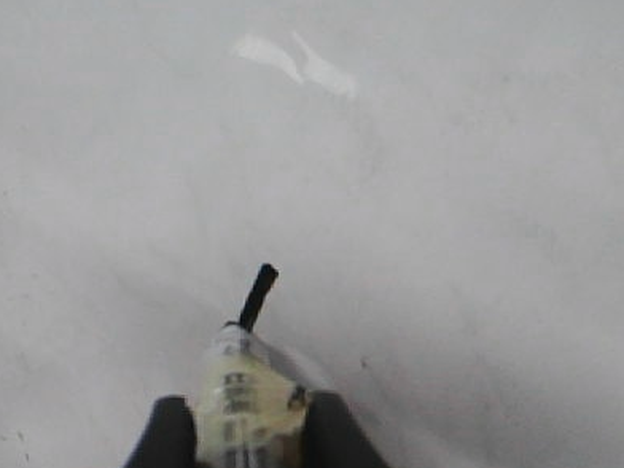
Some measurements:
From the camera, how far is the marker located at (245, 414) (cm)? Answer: about 10.6 centimetres
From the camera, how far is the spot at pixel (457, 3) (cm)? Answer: about 16.6 centimetres
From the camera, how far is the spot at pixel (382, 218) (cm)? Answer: about 18.0 centimetres
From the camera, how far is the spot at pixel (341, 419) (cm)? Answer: about 10.5 centimetres
